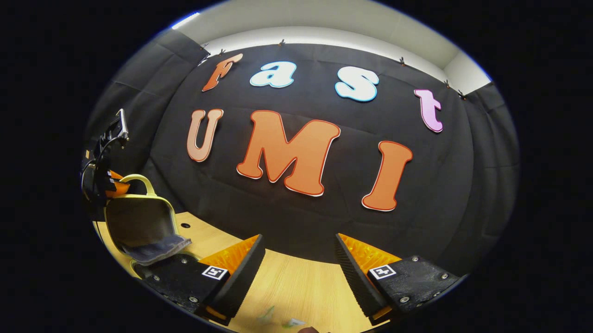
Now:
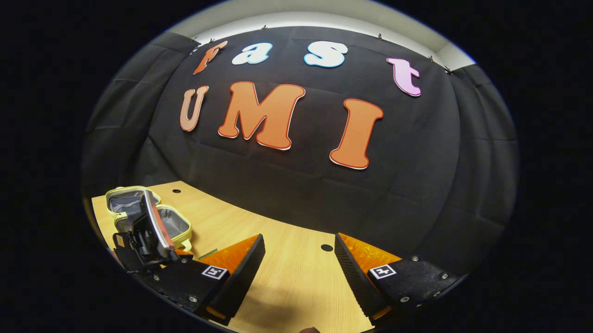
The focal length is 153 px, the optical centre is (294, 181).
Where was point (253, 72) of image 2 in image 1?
[277, 98]
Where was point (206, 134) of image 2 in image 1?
[221, 169]
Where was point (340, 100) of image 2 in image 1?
[374, 142]
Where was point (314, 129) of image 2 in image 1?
[347, 173]
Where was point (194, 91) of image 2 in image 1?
[205, 114]
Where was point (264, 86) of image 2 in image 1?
[292, 120]
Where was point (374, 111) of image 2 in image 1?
[405, 153]
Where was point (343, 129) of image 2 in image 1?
[377, 174]
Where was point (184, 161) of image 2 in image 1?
[193, 193]
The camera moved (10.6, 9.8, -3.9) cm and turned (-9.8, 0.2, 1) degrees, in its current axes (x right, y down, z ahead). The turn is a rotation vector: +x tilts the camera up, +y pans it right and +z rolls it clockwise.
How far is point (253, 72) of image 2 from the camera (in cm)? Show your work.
In image 1: (277, 98)
Lens distortion: too large to triangulate
Estimated depth ~ 49.7 cm
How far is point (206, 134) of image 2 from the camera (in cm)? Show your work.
In image 1: (221, 169)
Lens distortion: too large to triangulate
Estimated depth ~ 62.0 cm
